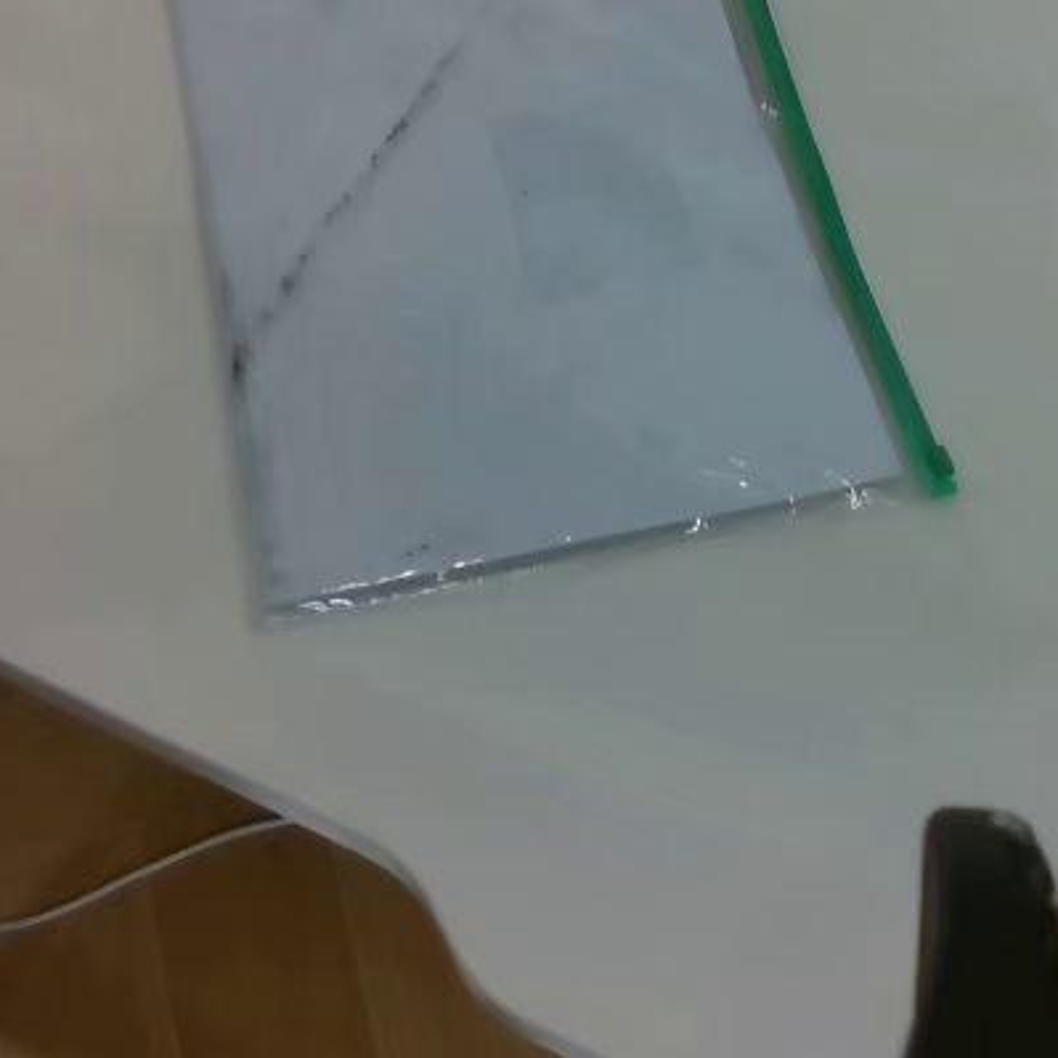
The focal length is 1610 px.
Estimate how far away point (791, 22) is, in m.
0.678
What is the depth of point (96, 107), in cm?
63.4
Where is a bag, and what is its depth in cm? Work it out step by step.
Position in the image: (513, 229)
Edges: (209, 282), (822, 168)
Size in the image = sqrt((822 - 209)^2 + (282 - 168)^2) = 624 px
Physical size: about 23.6 cm
Distance from the camera = focal length * physical size / size in the image = 1610 * 23.6 / 624 = 60.9 cm
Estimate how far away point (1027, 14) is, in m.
0.686
